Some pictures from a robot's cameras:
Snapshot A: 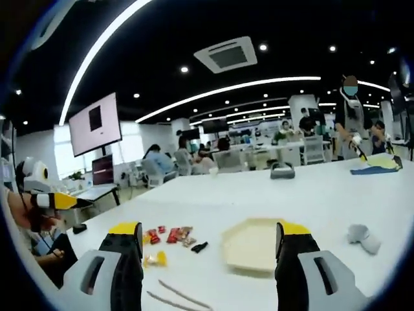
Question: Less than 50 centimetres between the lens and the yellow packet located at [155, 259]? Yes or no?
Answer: Yes

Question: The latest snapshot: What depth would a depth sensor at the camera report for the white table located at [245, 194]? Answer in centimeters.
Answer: 66.9 centimetres

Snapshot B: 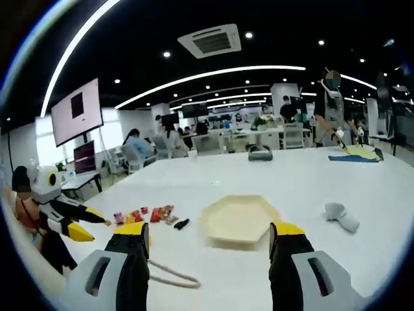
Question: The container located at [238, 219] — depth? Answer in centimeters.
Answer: 36.1 centimetres

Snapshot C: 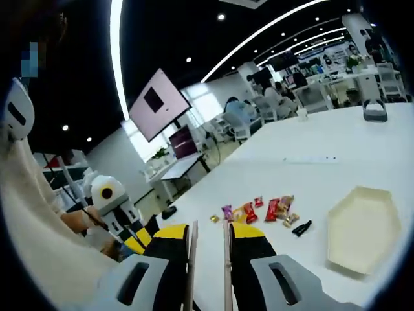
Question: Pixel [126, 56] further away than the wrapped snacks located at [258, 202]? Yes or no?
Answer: Yes

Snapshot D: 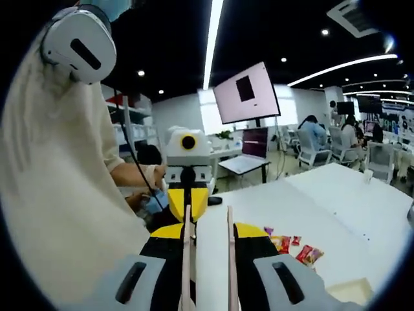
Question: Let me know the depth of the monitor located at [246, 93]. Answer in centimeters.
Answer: 83.0 centimetres

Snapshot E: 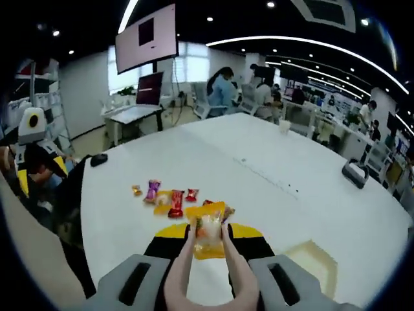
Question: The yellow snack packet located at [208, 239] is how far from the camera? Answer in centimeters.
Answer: 11.9 centimetres

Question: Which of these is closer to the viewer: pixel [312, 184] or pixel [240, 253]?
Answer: Pixel [240, 253]

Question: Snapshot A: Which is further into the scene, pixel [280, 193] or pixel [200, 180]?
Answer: Pixel [200, 180]

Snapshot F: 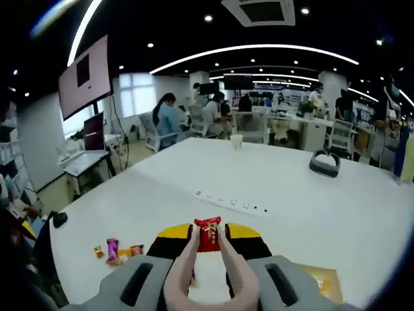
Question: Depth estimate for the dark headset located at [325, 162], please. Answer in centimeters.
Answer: 46.7 centimetres

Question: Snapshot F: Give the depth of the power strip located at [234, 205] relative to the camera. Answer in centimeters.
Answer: 40.1 centimetres

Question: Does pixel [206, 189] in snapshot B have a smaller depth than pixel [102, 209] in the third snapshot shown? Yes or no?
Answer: No

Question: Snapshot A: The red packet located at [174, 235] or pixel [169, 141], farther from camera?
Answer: Pixel [169, 141]

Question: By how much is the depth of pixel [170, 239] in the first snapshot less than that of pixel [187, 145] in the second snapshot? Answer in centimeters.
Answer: 262.2 centimetres

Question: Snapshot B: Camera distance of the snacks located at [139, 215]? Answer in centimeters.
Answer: 41.9 centimetres

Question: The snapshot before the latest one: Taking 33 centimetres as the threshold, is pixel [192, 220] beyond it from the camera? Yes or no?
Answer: No

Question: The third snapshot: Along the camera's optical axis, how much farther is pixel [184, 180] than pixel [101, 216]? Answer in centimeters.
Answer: 268.8 centimetres

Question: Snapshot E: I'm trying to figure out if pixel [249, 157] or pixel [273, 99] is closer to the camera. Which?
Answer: Pixel [249, 157]

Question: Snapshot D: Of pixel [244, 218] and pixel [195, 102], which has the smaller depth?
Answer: Pixel [244, 218]

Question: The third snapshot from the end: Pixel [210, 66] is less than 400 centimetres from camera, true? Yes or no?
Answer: Yes

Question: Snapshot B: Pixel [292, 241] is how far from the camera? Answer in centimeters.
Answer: 6.7 centimetres

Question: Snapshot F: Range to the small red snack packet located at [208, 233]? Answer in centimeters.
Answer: 11.1 centimetres

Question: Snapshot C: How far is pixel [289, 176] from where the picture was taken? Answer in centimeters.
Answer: 43.5 centimetres

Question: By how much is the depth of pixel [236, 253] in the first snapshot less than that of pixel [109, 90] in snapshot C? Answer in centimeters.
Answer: 199.9 centimetres

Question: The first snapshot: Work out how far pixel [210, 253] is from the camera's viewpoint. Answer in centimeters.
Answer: 30.7 centimetres

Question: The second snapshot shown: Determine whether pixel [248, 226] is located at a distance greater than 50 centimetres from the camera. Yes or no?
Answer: No

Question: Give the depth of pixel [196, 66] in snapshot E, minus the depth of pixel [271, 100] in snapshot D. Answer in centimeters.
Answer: 367.4 centimetres

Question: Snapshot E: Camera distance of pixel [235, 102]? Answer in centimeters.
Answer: 291.1 centimetres

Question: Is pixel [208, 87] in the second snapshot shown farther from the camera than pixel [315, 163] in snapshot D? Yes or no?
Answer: Yes

